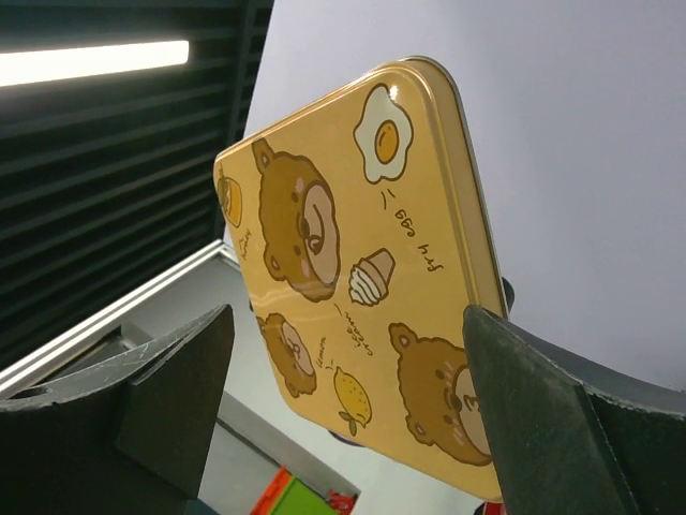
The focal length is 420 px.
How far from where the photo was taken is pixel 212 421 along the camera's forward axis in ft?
0.417

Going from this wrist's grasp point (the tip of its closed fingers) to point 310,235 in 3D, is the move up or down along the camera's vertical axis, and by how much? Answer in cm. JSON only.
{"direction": "up", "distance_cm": 3.2}

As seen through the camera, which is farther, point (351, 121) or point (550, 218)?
point (550, 218)

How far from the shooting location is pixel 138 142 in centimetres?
238.1

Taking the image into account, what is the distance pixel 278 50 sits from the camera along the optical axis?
721 mm

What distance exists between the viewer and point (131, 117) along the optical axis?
2253mm

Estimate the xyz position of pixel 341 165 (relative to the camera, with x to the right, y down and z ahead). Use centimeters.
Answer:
(-0.4, -4.2, 18.2)

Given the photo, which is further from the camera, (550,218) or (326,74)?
(326,74)

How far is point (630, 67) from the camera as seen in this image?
1.683 feet

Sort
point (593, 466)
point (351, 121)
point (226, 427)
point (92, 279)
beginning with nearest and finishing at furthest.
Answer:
point (593, 466) < point (351, 121) < point (226, 427) < point (92, 279)

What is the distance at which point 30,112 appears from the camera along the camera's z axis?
6.137 feet

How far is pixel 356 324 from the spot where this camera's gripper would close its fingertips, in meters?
0.062

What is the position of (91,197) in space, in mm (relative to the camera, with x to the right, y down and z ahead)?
(-1428, -364, 2294)

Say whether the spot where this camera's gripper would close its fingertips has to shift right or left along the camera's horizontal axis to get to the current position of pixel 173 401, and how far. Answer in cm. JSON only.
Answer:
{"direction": "left", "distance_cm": 4.1}

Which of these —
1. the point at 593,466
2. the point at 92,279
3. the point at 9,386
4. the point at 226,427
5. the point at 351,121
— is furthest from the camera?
the point at 92,279

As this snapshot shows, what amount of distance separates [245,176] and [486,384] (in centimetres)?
17.8

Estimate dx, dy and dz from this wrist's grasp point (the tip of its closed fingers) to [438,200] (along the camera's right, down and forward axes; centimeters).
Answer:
(3.3, -4.1, 0.2)

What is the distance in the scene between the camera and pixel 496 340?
0.380 feet

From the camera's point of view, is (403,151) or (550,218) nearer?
(403,151)

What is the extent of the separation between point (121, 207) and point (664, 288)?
2.665m

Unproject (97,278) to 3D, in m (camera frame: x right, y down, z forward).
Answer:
(-1.627, 0.091, 2.671)

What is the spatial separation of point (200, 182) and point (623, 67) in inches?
110.95

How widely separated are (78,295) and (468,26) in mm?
2783

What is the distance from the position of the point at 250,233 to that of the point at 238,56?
2470 millimetres

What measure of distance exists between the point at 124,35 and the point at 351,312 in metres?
2.365

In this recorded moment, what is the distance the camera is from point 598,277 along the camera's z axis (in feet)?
2.150

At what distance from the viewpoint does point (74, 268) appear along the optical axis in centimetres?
249.6
